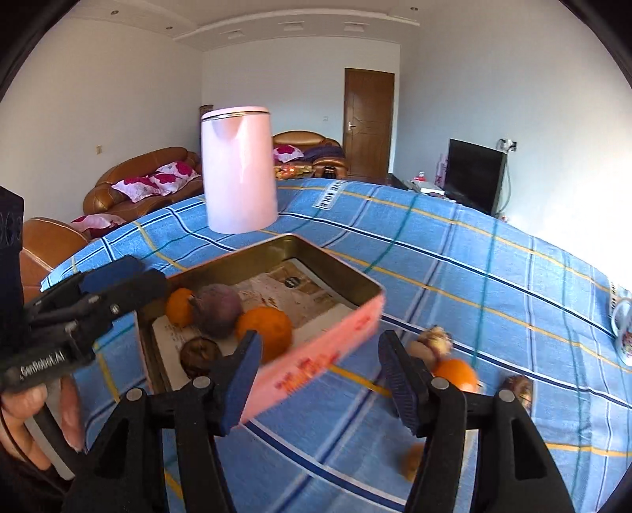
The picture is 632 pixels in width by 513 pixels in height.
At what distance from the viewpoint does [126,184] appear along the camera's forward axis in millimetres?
1621

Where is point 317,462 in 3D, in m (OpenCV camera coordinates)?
(-0.001, 0.124, 0.122)

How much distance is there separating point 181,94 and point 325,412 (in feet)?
15.050

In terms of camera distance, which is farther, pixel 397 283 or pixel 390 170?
pixel 390 170

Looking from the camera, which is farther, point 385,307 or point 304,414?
point 385,307

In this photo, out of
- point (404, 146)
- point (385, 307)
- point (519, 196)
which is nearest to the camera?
point (385, 307)

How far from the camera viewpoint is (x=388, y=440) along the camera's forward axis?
0.133 meters

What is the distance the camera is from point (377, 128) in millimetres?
3705

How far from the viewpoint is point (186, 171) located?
247.0cm

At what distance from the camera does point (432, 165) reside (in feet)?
8.097

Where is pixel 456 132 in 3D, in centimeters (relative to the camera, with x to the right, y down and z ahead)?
(133.8, -136.2, 180.2)

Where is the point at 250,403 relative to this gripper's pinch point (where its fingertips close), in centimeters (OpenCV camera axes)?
(-4.7, 5.0, 1.0)

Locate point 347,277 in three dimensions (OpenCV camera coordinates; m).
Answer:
(0.028, 0.006, 0.241)

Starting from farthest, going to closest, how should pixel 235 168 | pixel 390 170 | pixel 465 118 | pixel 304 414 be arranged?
pixel 390 170 > pixel 465 118 > pixel 235 168 > pixel 304 414

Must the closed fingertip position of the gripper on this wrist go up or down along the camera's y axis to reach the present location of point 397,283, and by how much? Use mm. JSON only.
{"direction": "up", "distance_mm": 22}

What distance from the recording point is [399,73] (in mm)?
3033

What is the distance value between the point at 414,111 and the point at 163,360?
12.581ft

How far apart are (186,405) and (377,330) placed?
0.191m

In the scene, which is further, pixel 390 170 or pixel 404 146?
pixel 390 170

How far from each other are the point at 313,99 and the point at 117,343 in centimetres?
438.6

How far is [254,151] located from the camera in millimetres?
346

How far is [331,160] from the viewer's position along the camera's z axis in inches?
123.75

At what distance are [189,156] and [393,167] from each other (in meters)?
3.506

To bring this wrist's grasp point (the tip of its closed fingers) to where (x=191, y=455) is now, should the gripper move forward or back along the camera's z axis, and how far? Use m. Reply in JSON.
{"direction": "back", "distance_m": 0.087}

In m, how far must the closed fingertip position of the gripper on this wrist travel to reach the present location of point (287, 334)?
0.065

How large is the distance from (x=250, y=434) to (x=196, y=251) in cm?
28.3

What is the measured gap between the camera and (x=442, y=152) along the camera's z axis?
217.4 centimetres
